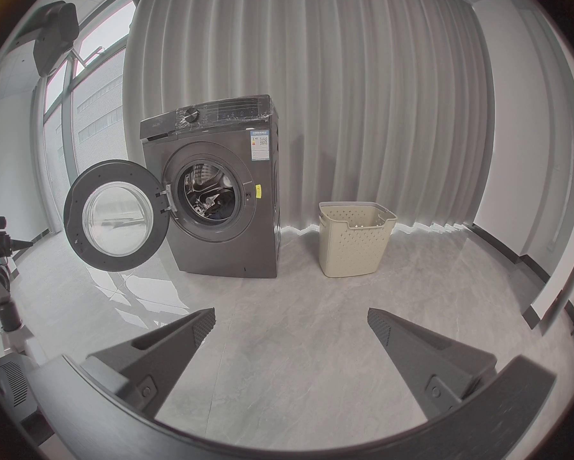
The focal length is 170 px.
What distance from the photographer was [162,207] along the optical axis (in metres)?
0.62

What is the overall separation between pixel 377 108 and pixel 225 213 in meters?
1.20

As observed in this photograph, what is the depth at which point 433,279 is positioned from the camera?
2.568 ft

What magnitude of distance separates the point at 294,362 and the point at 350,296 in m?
0.41

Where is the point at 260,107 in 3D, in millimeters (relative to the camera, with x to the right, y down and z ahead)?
(-91, -421, 488)

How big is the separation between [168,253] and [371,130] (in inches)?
66.87

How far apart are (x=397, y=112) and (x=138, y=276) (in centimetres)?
208.2

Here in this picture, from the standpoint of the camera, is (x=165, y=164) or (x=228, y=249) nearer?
(x=165, y=164)

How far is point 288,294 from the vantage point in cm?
78.8

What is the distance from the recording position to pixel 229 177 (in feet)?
2.02

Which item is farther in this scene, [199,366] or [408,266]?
[408,266]

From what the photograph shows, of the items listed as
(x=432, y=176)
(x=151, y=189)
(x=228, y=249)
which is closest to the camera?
(x=151, y=189)

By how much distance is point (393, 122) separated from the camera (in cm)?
91.6

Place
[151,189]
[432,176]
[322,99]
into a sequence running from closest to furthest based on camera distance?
[151,189] → [322,99] → [432,176]

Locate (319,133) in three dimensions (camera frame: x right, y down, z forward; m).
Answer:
(0.222, -0.658, 1.023)

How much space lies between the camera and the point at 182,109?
0.48 m

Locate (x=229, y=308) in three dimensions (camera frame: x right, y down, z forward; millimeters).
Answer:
(-263, 364, 702)

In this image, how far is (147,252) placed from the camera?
610 millimetres

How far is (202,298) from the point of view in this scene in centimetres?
74.1

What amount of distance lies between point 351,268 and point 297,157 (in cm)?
79.1

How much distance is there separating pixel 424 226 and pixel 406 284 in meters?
0.92

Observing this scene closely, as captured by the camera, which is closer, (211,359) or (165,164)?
(211,359)

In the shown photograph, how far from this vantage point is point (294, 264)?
39.09 inches
